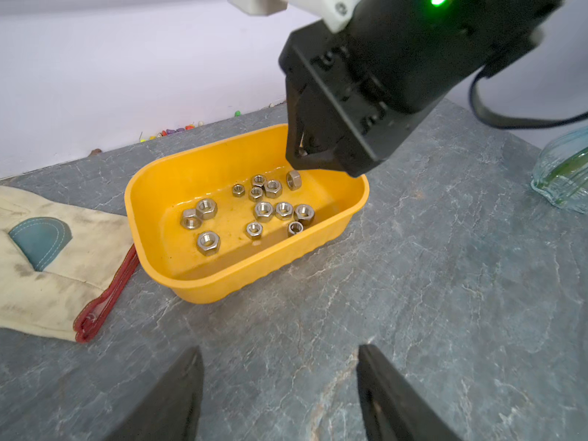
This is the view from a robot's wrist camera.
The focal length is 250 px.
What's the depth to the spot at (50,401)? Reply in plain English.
Somewhere near 188mm.

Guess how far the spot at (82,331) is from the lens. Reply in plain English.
206mm or so.

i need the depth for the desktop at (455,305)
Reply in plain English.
Maybe 281mm.

